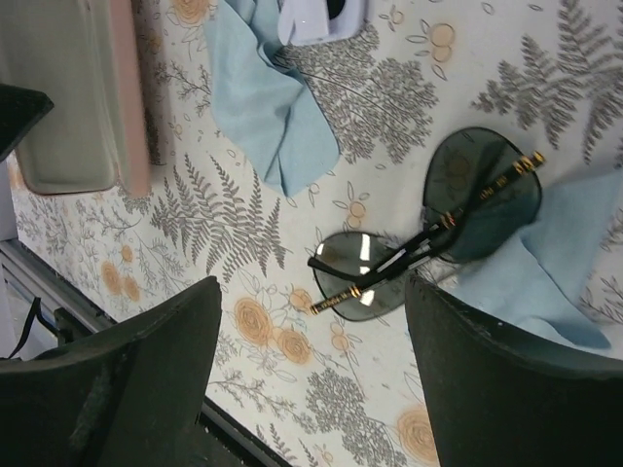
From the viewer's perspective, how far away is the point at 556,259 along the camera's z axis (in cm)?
16.4

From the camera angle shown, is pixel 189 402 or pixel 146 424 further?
pixel 189 402

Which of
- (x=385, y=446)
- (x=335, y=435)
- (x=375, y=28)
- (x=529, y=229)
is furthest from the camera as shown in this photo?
(x=335, y=435)

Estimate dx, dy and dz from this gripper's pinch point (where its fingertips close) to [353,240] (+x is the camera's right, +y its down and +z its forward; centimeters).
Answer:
(2.5, -1.7, 7.7)

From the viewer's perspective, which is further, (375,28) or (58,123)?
(58,123)

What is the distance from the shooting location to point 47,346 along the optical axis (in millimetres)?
588

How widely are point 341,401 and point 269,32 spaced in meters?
0.243

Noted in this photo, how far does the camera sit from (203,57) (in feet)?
0.854

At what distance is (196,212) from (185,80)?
0.099 metres

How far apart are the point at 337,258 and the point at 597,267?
13.0 cm

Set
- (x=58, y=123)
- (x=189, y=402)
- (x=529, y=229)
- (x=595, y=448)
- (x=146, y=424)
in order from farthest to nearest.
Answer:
1. (x=58, y=123)
2. (x=529, y=229)
3. (x=189, y=402)
4. (x=146, y=424)
5. (x=595, y=448)

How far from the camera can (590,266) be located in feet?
0.523

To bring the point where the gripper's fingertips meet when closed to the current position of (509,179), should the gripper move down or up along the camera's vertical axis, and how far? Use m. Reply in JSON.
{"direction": "up", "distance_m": 0.042}

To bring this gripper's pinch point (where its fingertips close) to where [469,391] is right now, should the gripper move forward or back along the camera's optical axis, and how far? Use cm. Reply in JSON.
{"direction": "back", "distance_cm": 6.1}

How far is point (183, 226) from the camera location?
31.9cm

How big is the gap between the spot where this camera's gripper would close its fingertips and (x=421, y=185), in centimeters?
8.6

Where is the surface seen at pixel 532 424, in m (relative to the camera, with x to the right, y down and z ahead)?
(0.036, 0.031, 0.062)

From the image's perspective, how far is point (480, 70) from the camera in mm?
167

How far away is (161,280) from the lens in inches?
14.19

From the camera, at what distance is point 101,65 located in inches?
11.59

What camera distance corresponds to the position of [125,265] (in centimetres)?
39.5

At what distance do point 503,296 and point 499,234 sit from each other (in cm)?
2.8

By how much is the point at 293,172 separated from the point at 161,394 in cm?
17.0

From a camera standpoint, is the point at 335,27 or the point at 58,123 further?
the point at 58,123

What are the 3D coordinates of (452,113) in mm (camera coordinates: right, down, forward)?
(64, -59, 179)

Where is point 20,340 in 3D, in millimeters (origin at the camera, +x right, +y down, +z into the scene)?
(-355, 124, 455)

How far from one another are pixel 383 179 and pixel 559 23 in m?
0.099
